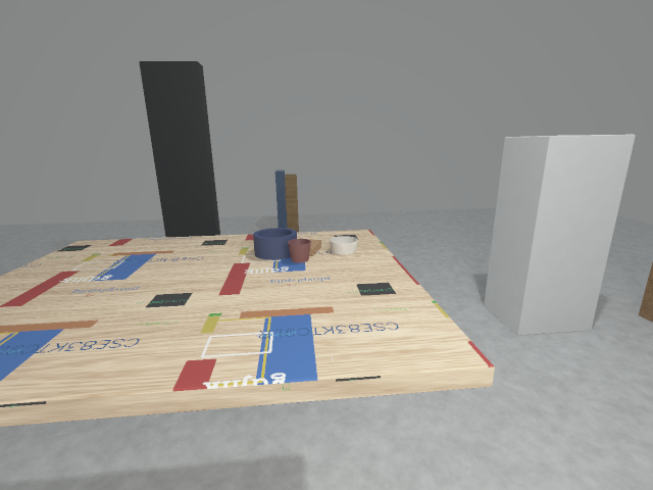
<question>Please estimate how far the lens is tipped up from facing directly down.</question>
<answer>74 deg</answer>
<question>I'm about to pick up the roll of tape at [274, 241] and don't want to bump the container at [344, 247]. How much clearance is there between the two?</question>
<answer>7.5 cm</answer>
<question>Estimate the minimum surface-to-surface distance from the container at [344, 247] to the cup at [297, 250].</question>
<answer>6.0 cm</answer>
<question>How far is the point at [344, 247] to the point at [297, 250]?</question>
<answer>11.4 cm</answer>
